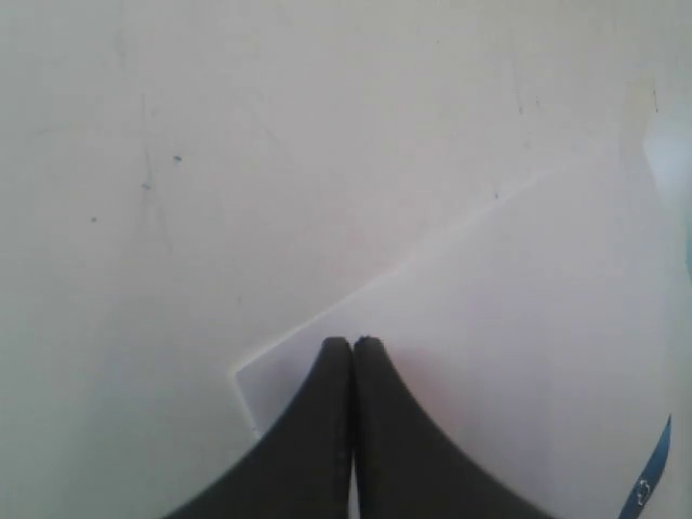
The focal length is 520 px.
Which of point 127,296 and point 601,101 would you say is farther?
point 601,101

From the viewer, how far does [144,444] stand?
93 millimetres

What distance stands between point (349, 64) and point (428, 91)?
2.6 cm

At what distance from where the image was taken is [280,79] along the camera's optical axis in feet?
0.366

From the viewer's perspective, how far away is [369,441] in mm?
79

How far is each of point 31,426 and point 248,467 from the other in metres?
0.040

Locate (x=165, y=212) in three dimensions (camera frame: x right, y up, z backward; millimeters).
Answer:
(-32, 4, -97)

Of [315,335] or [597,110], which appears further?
[597,110]

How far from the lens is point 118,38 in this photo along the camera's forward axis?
0.093 meters

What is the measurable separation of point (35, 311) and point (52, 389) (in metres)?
0.013

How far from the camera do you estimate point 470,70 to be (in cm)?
14.8

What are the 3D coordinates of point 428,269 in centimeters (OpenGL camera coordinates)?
(2.4, -0.9, -13.6)

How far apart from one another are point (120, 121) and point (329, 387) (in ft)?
0.195

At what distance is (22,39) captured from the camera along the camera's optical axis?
85mm

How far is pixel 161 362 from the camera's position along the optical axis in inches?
3.74

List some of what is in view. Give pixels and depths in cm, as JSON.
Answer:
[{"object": "paper", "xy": [519, 314], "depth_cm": 15.9}]

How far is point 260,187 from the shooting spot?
10.7 centimetres
